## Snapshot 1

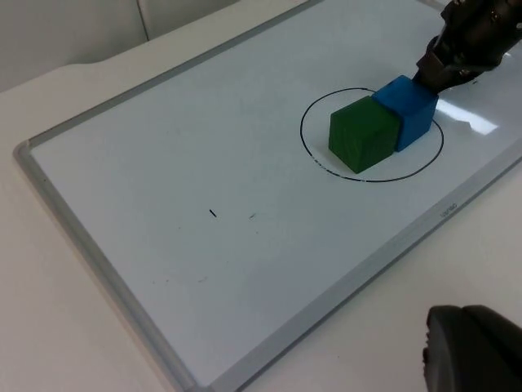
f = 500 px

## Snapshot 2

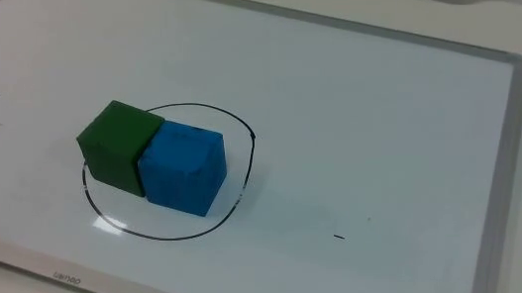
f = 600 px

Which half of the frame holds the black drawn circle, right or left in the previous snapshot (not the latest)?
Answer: right
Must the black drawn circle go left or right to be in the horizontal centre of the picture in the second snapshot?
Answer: right
